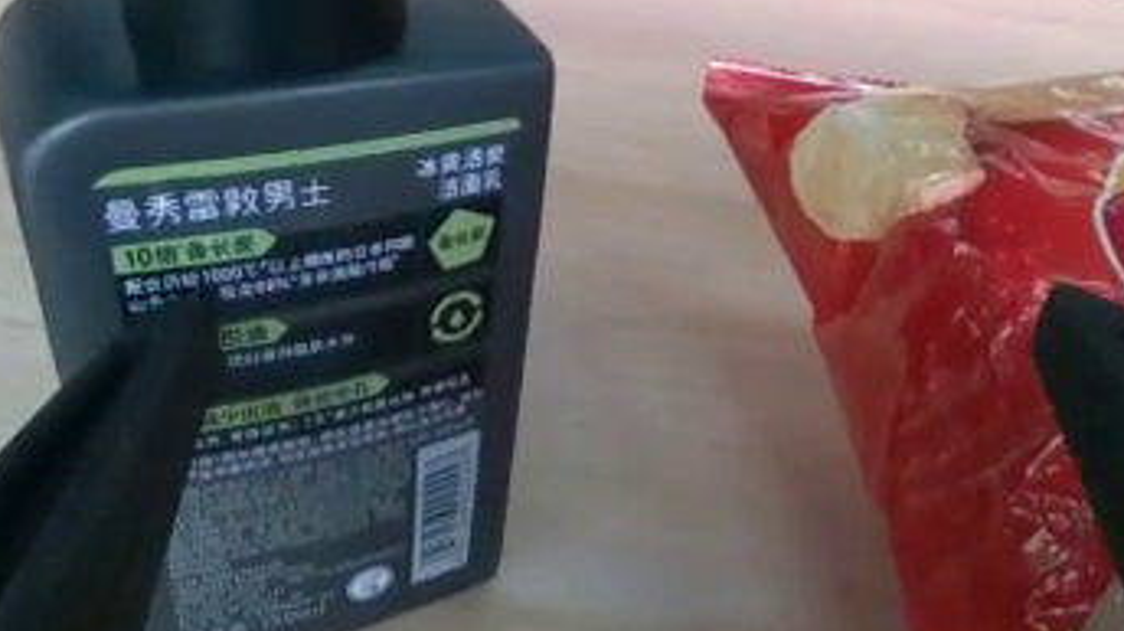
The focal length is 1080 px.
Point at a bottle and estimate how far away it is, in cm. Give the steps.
Pixel: (272, 99)
Opposite edges: (31, 256), (546, 122)
Size in the image = sqrt((546 - 31)**2 + (256 - 122)**2) = 532 px
Physical size ~ 6.1 cm
Depth = focal length * physical size / size in the image = 1080 * 6.1 / 532 = 12.4 cm
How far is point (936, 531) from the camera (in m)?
0.155
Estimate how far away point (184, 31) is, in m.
0.112
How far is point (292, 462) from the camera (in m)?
0.149
